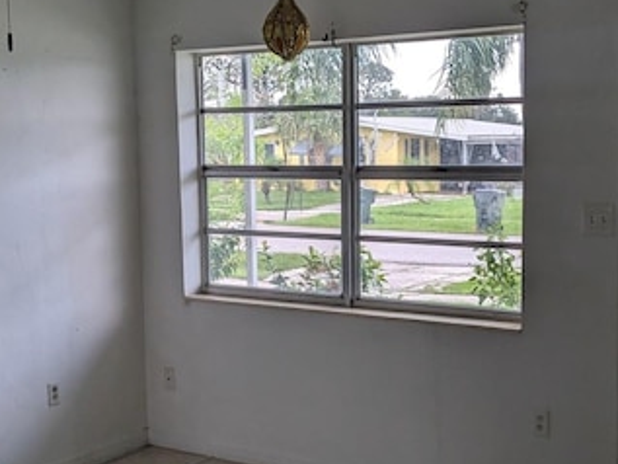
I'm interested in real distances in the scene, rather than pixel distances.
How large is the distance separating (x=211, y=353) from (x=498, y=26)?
2.13 m

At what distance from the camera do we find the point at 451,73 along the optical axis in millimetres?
4140

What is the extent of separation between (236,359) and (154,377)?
56cm

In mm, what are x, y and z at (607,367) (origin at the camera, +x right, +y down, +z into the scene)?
(1174, 534, 3730)

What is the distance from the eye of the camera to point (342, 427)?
4445mm

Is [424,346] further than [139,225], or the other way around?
[139,225]

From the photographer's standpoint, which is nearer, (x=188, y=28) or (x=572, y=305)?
(x=572, y=305)

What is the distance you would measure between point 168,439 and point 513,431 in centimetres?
192

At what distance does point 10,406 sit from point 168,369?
868 mm

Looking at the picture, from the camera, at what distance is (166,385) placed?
500 cm

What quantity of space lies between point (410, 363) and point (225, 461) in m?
1.18

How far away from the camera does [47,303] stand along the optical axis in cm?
454

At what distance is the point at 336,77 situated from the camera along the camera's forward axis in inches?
175

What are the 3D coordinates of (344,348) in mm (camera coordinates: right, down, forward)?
(163, 535, 4407)

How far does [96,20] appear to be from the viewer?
4732mm

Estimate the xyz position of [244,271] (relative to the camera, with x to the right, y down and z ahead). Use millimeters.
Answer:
(-324, 204, 4873)

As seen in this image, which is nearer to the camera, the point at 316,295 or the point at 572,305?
the point at 572,305

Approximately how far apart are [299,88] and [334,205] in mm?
585

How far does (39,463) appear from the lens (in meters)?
4.53

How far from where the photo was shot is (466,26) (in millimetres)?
3961

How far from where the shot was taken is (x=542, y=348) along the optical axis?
388 cm
